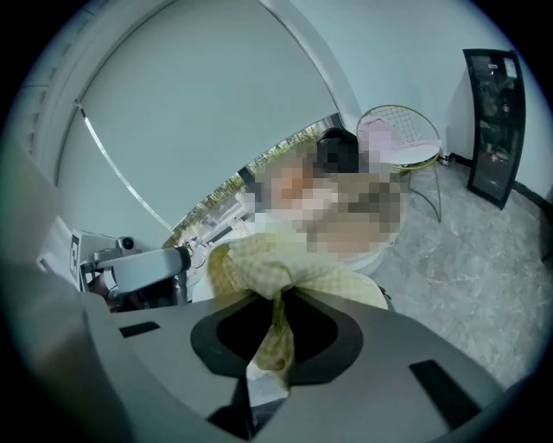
point [390, 145] distance to camera: 578 millimeters
point [196, 231] depth (from camera): 1405 millimeters
nearer of point [377, 281] and point [210, 148]: point [377, 281]
measured depth of point [215, 233]: 1283 millimeters
